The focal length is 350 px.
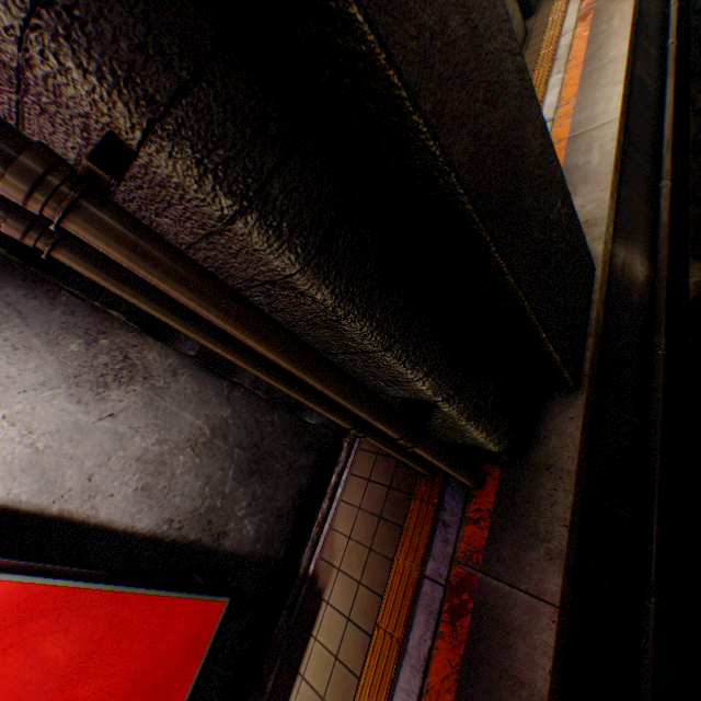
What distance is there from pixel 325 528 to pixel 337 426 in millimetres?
1281

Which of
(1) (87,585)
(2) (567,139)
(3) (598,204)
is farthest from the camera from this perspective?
(2) (567,139)

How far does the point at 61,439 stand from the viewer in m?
2.82

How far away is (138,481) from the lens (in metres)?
3.20

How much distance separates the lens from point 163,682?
269 cm

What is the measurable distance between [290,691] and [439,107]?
5.27m

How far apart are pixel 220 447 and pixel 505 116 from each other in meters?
3.78

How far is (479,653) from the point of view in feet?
9.37

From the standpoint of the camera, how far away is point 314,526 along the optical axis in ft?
14.4

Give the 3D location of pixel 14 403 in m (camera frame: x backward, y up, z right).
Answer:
(-2.64, -0.40, -2.53)

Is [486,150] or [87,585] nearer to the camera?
[486,150]

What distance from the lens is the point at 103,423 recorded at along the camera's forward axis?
3.01 metres

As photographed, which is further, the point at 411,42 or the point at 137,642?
the point at 137,642

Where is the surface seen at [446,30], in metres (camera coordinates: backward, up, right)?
(-1.80, 1.65, 0.49)

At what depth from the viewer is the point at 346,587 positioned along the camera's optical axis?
3.87 metres

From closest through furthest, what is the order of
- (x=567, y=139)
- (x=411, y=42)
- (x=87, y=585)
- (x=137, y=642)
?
(x=411, y=42) → (x=87, y=585) → (x=137, y=642) → (x=567, y=139)

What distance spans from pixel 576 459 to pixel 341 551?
274 cm

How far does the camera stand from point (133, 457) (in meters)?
3.17

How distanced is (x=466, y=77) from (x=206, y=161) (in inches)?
60.0

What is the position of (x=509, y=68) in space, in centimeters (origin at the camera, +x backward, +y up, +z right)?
(-237, 190, 108)

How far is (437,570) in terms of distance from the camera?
3.37 m

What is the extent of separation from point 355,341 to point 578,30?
8554mm

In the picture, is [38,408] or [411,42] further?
[38,408]
